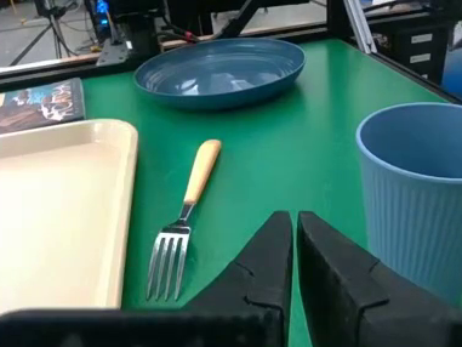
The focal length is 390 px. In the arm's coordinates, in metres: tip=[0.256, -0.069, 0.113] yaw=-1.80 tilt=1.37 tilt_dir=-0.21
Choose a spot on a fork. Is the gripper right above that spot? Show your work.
Fork: at (180, 234)
Spot straight below the gripper: below the picture
Gap right in the picture ≈ -0.094 m
Gap up in the picture ≈ 0.183 m
Picture right, in the arm's axes = (cos(yaw), sin(yaw)) = (cos(-1.80), sin(-1.80)) = (-0.227, -0.974)
Picture up, in the arm's axes = (-sin(yaw), cos(yaw)) = (0.974, -0.227)
Move = gap right * picture right + gap up * picture up = -0.094 * (-0.227, -0.974) + 0.183 * (0.974, -0.227) = (0.200, 0.050) m
Goal = tip + move = (0.256, -0.069) + (0.200, 0.050) = (0.456, -0.019) m
Distance to move = sqrt(0.200^2 + 0.050^2) = 0.206 m
Lined up (within 0.02 m)? 0.206 >= 0.02, so no
